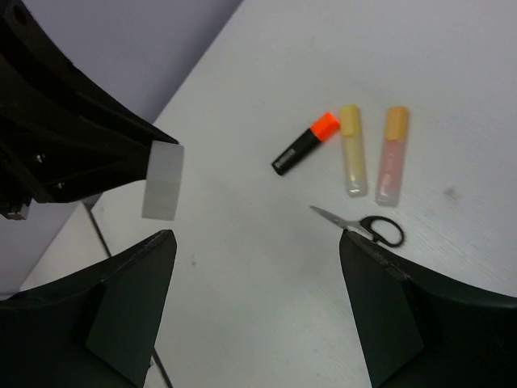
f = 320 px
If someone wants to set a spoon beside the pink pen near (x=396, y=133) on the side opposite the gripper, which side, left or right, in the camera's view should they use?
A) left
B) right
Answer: B
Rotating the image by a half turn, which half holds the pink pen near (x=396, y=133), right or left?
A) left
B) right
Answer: A
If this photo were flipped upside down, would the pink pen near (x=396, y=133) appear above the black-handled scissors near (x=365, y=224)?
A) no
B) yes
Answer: A
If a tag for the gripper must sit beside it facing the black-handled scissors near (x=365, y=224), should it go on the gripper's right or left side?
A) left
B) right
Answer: B
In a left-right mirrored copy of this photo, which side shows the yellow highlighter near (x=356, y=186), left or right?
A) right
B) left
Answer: B
